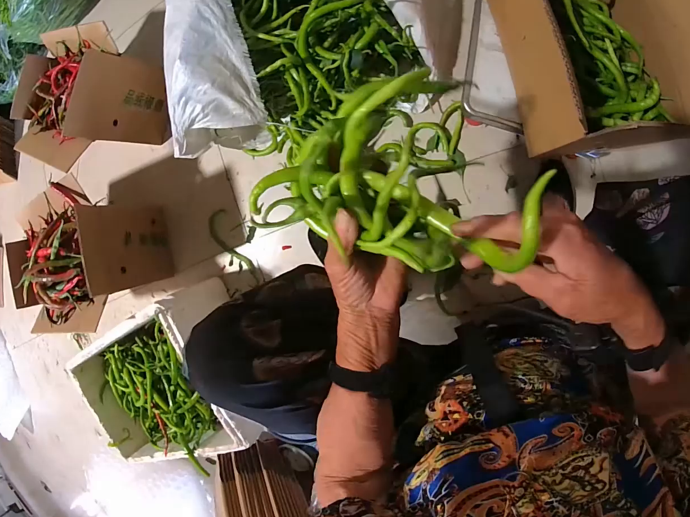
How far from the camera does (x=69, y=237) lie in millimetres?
546

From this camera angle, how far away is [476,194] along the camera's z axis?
0.670 meters

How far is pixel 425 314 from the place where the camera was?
0.680 m

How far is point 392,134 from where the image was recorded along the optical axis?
0.670 meters

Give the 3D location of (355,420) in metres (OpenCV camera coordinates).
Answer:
(0.011, 0.160, 0.316)

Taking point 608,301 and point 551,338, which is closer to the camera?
point 608,301

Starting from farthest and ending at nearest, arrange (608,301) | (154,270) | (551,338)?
(154,270), (551,338), (608,301)

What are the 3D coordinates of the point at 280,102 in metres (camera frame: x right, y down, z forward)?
(-0.139, -0.341, 0.694)

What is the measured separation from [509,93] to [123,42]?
1.077 m

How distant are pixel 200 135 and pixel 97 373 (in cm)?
77.2

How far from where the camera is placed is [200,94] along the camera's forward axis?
515mm

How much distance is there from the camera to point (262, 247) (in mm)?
793

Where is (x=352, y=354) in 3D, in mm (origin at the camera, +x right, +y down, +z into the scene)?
(7, 94, 328)

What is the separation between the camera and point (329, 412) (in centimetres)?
33.8

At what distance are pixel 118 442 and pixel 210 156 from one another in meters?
0.864

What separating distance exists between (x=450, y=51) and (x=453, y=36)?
40 mm

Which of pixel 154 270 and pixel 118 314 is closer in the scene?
pixel 154 270

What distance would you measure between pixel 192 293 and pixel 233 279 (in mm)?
117

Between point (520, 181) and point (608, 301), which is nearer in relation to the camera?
point (608, 301)

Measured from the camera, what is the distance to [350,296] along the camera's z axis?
0.313 meters

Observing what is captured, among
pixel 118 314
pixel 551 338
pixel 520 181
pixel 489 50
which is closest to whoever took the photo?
pixel 551 338

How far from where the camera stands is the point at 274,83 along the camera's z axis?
0.661m

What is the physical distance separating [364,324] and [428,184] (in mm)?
454
